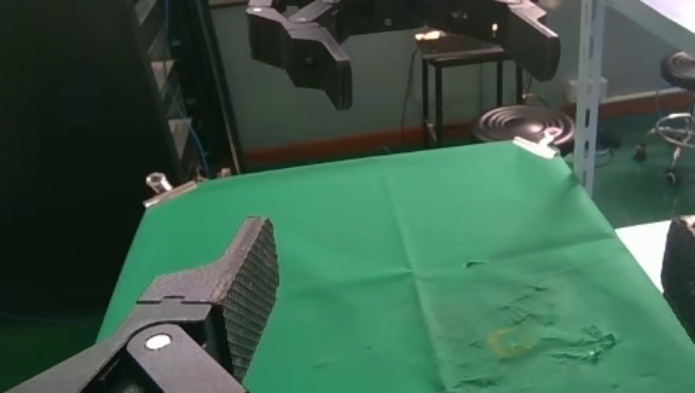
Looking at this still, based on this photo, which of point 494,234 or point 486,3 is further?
point 494,234

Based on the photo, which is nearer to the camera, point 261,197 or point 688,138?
point 261,197

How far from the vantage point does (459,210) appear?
0.81 metres

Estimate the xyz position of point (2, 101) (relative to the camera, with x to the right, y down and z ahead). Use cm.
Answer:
(-87.6, -24.3, 173.2)

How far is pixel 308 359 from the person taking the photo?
2.052ft

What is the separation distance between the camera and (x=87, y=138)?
179.0 centimetres

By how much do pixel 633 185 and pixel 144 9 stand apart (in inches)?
67.54

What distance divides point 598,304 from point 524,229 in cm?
15.1

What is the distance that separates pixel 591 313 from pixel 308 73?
0.45 metres

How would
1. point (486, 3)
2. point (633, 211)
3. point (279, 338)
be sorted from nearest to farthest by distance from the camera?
point (486, 3), point (279, 338), point (633, 211)

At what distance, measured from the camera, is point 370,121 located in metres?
2.48

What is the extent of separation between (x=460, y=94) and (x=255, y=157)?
0.85 metres

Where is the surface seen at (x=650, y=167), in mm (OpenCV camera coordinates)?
(1162, -113, 2248)

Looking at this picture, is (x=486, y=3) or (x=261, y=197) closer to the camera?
(x=486, y=3)

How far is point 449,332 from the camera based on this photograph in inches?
24.70

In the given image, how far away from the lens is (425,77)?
2.32m

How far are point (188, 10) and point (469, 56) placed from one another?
935 mm

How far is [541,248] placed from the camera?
2.369 feet

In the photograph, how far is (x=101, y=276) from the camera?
2008 millimetres

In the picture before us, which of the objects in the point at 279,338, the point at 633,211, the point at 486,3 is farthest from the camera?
the point at 633,211

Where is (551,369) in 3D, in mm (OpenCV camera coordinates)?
(194, 165, 568)

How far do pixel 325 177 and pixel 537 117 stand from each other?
1005 mm

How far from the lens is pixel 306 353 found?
63.1 centimetres
